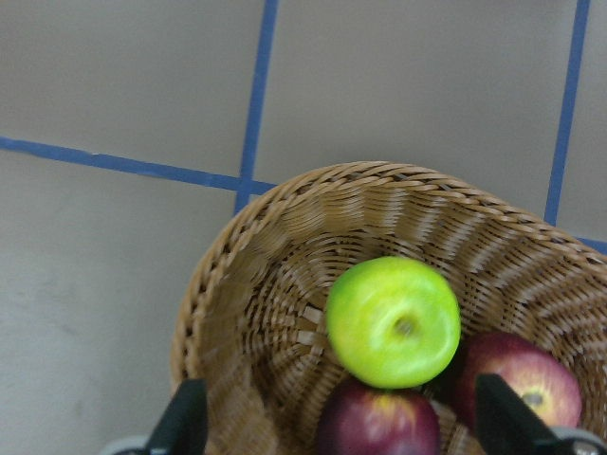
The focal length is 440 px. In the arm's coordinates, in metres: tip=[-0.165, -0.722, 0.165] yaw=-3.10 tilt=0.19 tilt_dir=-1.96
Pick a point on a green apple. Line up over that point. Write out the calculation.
Green apple: at (393, 308)
Going straight down, the gripper lands at: (306, 322)
Error right in the picture ~ 0.045 m
Error up in the picture ~ 0.016 m
Picture right, in the arm's axes = (cos(yaw), sin(yaw)) = (cos(-3.10), sin(-3.10)) = (-0.999, -0.042)
Picture up, in the arm's axes = (-sin(yaw), cos(yaw)) = (0.042, -0.999)
Move = error right * picture right + error up * picture up = 0.045 * (-0.999, -0.042) + 0.016 * (0.042, -0.999) = (-0.044, -0.018) m
Goal = tip + move = (-0.165, -0.722) + (-0.044, -0.018) = (-0.209, -0.740) m
Distance to move = sqrt((-0.044)**2 + (-0.018)**2) = 0.048 m
Lined up before moving (within 0.02 m)? 0.048 >= 0.02, so no
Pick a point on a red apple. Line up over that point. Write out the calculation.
Red apple: at (546, 386)
Going straight down, the gripper lands at: (306, 322)
Error right in the picture ~ 0.138 m
Error up in the picture ~ -0.033 m
Picture right, in the arm's axes = (cos(yaw), sin(yaw)) = (cos(-3.10), sin(-3.10)) = (-0.999, -0.042)
Picture up, in the arm's axes = (-sin(yaw), cos(yaw)) = (0.042, -0.999)
Move = error right * picture right + error up * picture up = 0.138 * (-0.999, -0.042) + (-0.033) * (0.042, -0.999) = (-0.139, 0.027) m
Goal = tip + move = (-0.165, -0.722) + (-0.139, 0.027) = (-0.304, -0.695) m
Distance to move = sqrt((-0.139)**2 + 0.027**2) = 0.142 m
Lined up before moving (within 0.02 m)? 0.142 >= 0.02, so no
